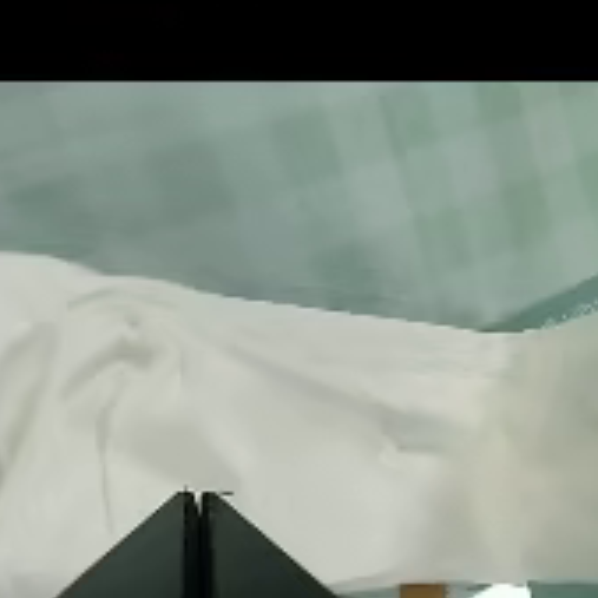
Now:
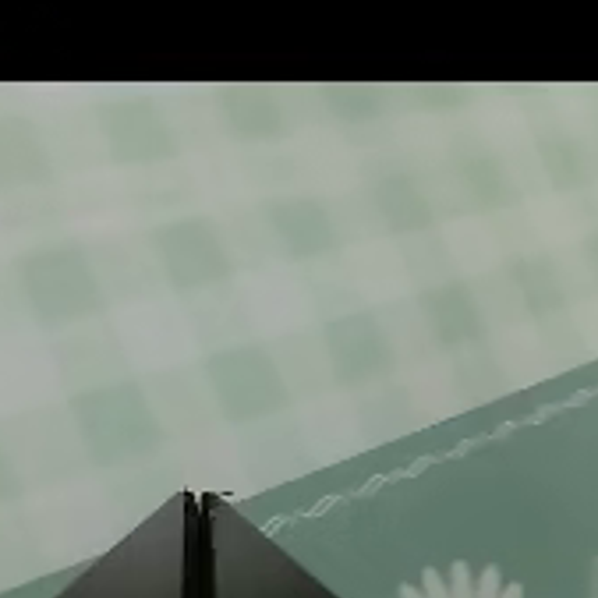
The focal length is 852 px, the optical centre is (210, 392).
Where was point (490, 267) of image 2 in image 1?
[478, 192]
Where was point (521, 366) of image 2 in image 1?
[500, 296]
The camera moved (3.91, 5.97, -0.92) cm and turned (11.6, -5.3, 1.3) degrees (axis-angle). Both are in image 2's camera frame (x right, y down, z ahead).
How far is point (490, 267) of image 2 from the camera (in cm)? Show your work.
Same point in image 1: (478, 192)
Lens distortion: small
With the camera's turn undone = (478, 192) rotated by (-11.6, 5.3, -1.3) degrees = (556, 358)
Disparity in y = 358 - 267 = 91 px
Pixels from centre = 358 - 392 = -34 px
Depth = (focal length * move down - pixels from centre * move ahead) / disparity = (852 * 5.97 - (-34) * (-0.92)) / 91 = (5086.44 - 31.28) / 91 = 5055.16 / 91 = 55.6 cm
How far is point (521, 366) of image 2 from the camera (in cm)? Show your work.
Same point in image 1: (500, 296)
Lens distortion: small
With the camera's turn undone = (500, 296) rotated by (-11.6, 5.3, -1.3) degrees = (590, 461)
Disparity in y = 461 - 366 = 95 px
Pixels from centre = 461 - 392 = 69 px
Depth = (focal length * move down - pixels from centre * move ahead) / disparity = (852 * 5.97 - 69 * (-0.92)) / 95 = (5086.44 - (-63.48)) / 95 = 5149.92 / 95 = 54.2 cm
